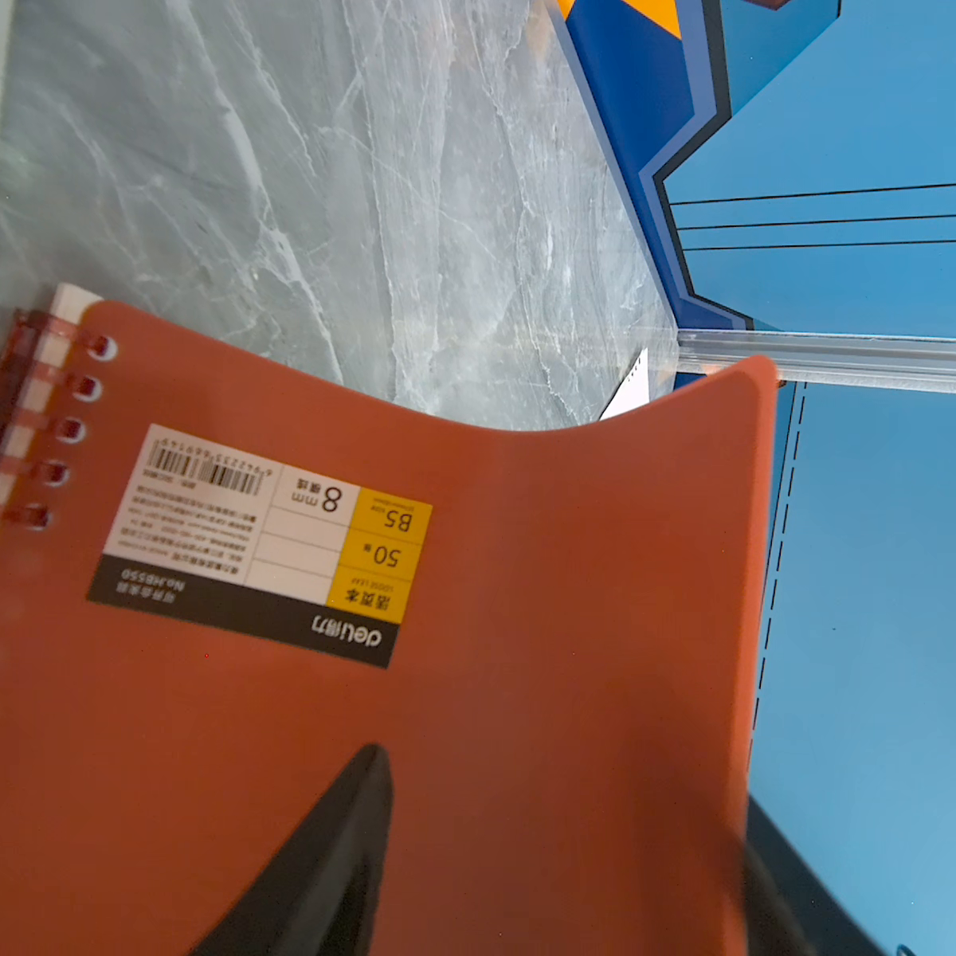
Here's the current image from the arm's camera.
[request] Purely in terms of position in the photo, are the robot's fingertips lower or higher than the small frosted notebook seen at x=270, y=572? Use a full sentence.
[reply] The robot's fingertips are lower in the photo.
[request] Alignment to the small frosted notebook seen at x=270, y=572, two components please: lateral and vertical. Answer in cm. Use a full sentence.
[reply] Aligning the claw with the small frosted notebook in the tool frame takes 6.4 cm left and 1.0 cm up.
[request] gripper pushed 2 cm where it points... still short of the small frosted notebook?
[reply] yes
